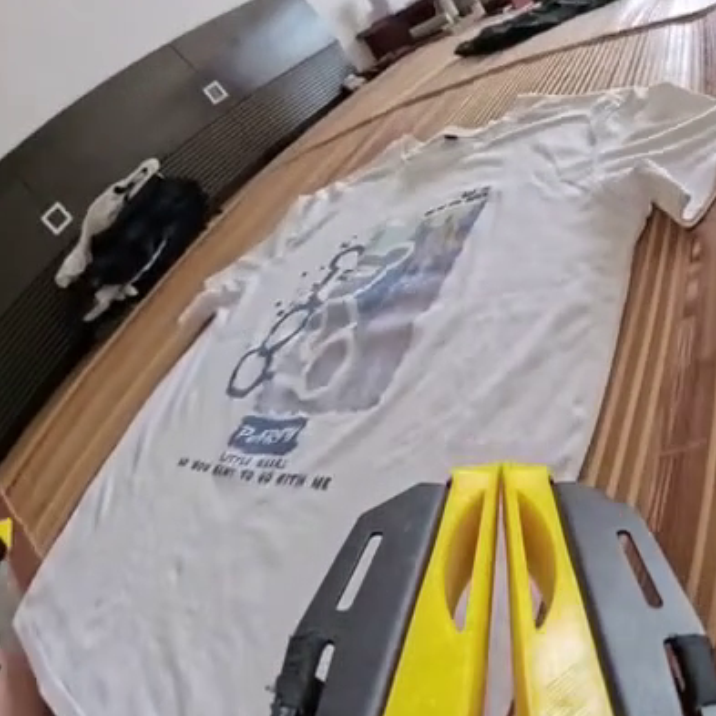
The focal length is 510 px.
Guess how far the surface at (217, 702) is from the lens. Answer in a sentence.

The surface at (217, 702) has a depth from the camera of 271 millimeters.

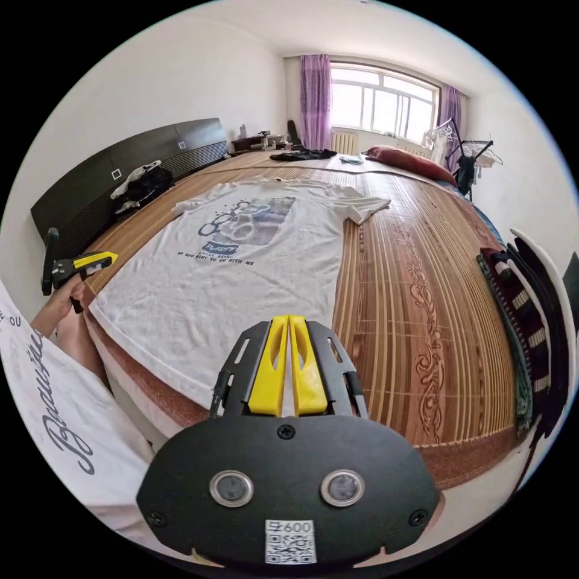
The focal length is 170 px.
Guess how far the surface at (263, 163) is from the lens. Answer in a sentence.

The surface at (263, 163) has a depth from the camera of 935 millimeters.

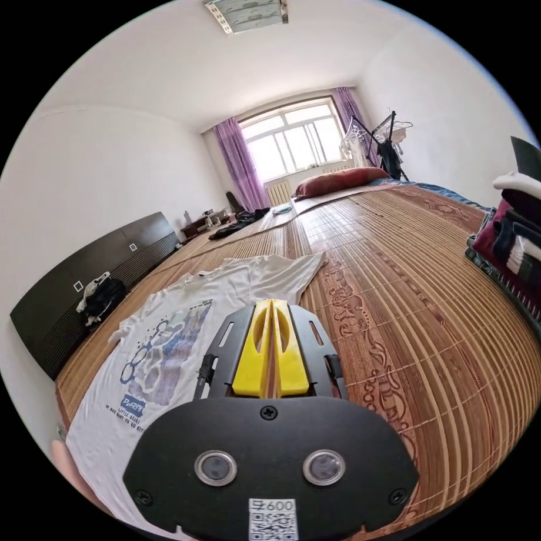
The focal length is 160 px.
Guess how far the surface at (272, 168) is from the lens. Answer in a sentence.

The surface at (272, 168) has a depth from the camera of 3856 millimeters.

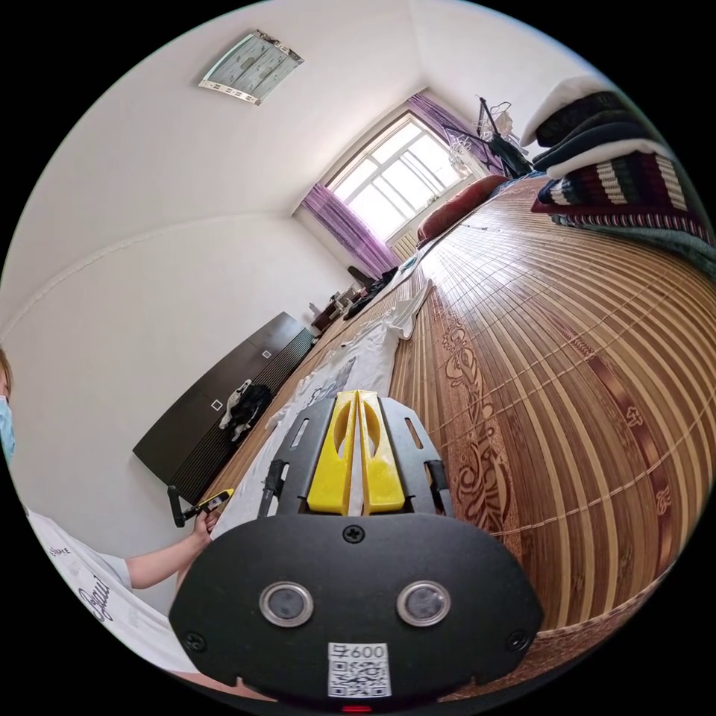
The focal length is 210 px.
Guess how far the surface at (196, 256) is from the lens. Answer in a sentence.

The surface at (196, 256) has a depth from the camera of 2034 millimeters.

